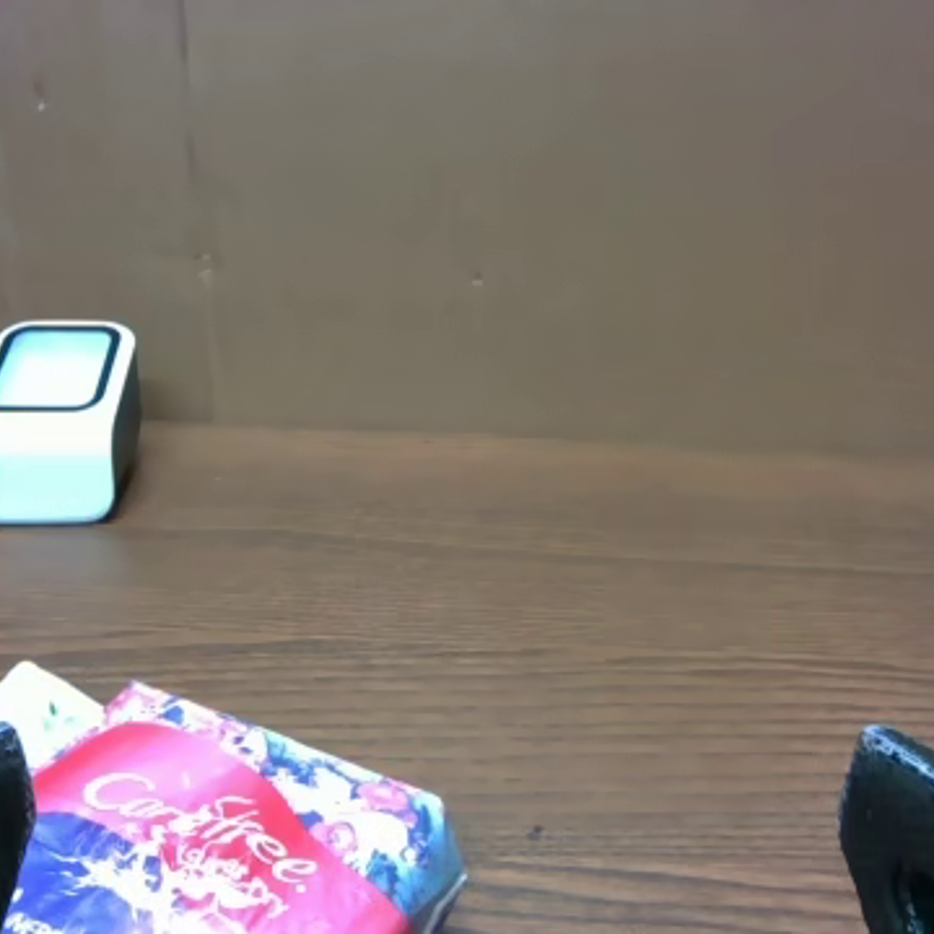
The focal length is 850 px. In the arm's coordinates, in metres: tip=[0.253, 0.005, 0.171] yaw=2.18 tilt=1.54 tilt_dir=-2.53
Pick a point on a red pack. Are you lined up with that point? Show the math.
Red pack: at (245, 831)
Going straight down, the gripper lands: below the image
Error right in the image ~ -0.047 m
Error up in the image ~ 0.091 m
Image right, in the arm's axes = (cos(yaw), sin(yaw)) = (cos(2.18), sin(2.18)) = (-0.572, 0.820)
Image up, in the arm's axes = (-sin(yaw), cos(yaw)) = (-0.820, -0.572)
Move = error right * image right + error up * image up = -0.047 * (-0.572, 0.820) + 0.091 * (-0.820, -0.572) = (-0.048, -0.091) m
Target = tip + move = (0.253, 0.005) + (-0.048, -0.091) = (0.205, -0.086) m
Distance to move = sqrt((-0.048)**2 + (-0.091)**2) = 0.103 m
Lined up (within 0.02 m)? 0.103 >= 0.02, so no
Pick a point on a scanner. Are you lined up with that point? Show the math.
Scanner: at (45, 424)
Going straight down, the gripper lands: below the image
Error right in the image ~ -0.219 m
Error up in the image ~ 0.365 m
Image right, in the arm's axes = (cos(yaw), sin(yaw)) = (cos(2.18), sin(2.18)) = (-0.572, 0.820)
Image up, in the arm's axes = (-sin(yaw), cos(yaw)) = (-0.820, -0.572)
Move = error right * image right + error up * image up = -0.219 * (-0.572, 0.820) + 0.365 * (-0.820, -0.572) = (-0.174, -0.388) m
Target = tip + move = (0.253, 0.005) + (-0.174, -0.388) = (0.079, -0.383) m
Distance to move = sqrt((-0.174)**2 + (-0.388)**2) = 0.425 m
Lined up (within 0.02 m)? 0.425 >= 0.02, so no
